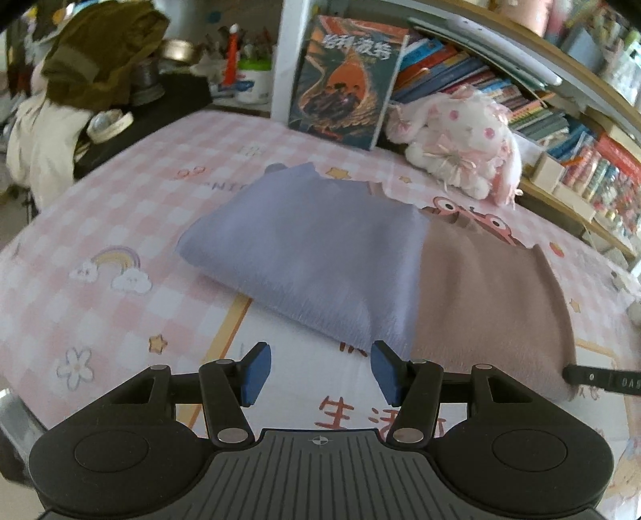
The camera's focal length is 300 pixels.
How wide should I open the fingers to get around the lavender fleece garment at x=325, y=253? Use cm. 18.7 centimetres
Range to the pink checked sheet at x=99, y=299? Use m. 0.210 metres
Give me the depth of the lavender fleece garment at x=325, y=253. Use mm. 246 millimetres
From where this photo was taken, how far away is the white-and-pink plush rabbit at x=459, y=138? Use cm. 39.4 centimetres
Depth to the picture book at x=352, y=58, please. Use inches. 15.5 inches
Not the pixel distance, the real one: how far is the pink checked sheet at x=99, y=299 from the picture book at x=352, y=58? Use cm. 48.6 centimetres
